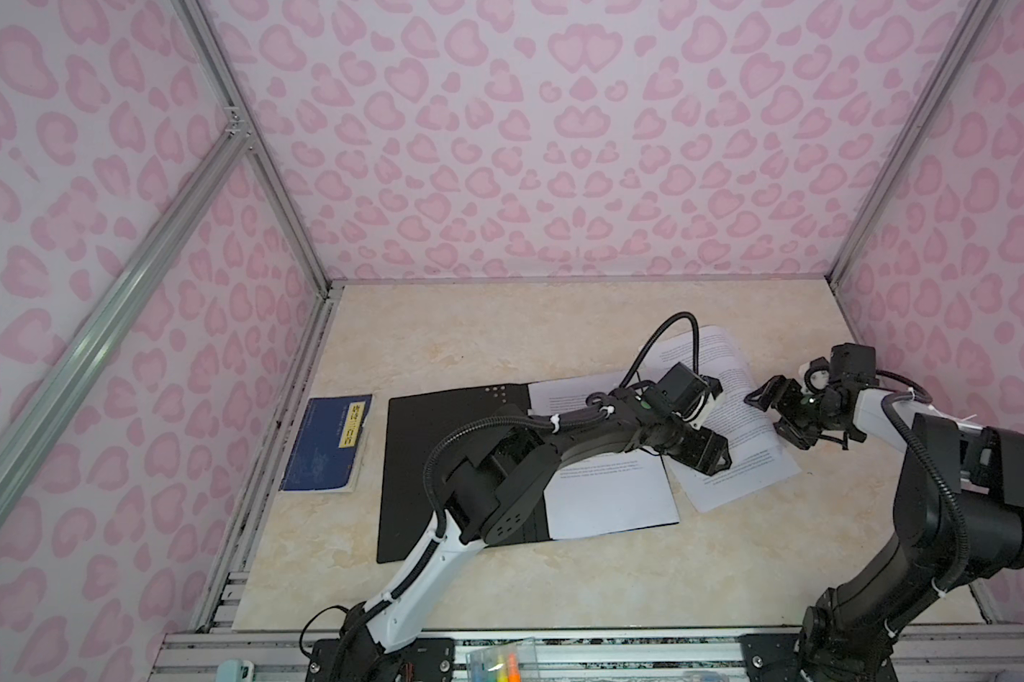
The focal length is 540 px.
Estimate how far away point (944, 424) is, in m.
0.513
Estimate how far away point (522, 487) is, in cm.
55.7
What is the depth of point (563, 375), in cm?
106.5
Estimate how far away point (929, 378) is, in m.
0.985
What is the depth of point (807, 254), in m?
1.223
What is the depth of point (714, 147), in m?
1.020
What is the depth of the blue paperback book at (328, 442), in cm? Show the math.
Opposite edges: (313, 489), (344, 396)
True size ~ 17.6 cm
Size in the image = sqrt((344 - 313)**2 + (489 - 396)**2) = 98 px
Depth = focal length * true size / size in the image = 540 * 17.6 / 98 = 97.0 cm
